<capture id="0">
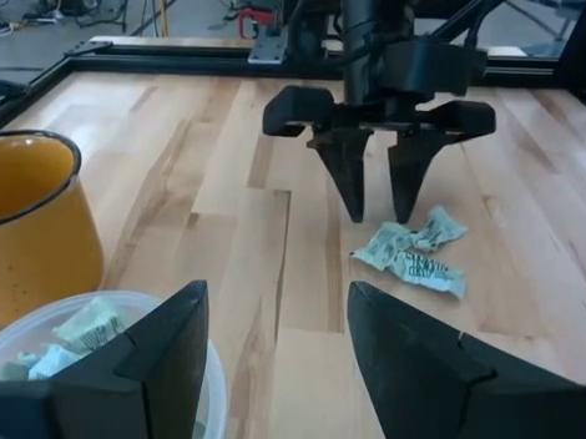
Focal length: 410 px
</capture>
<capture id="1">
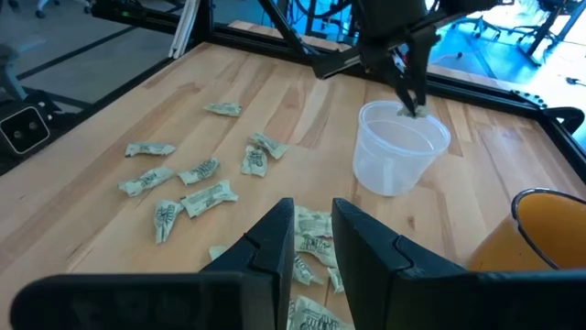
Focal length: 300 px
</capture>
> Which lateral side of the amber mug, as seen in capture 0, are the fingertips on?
right
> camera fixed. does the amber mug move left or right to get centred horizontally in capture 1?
left
